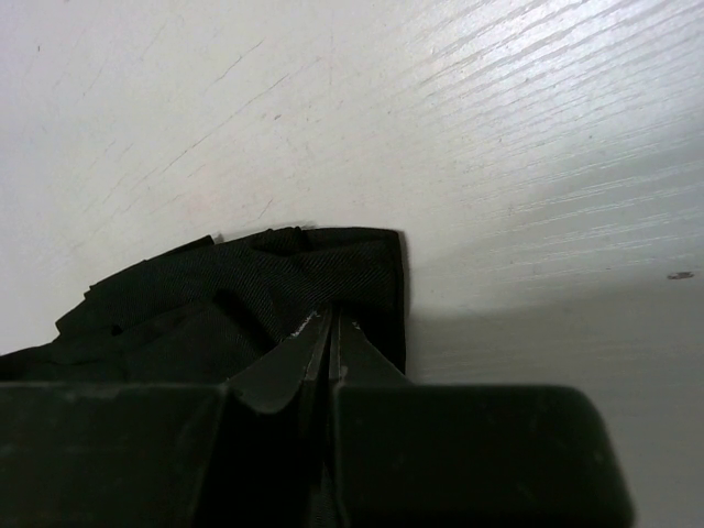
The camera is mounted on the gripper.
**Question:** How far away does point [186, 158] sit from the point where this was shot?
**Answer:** I'd say 7.1 in.

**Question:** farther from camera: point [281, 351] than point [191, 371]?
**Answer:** no

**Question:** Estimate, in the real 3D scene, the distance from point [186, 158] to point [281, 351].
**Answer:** The distance is about 4.6 in.

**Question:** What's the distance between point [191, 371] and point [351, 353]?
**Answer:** approx 5.7 in

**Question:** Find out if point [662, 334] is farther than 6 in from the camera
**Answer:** no

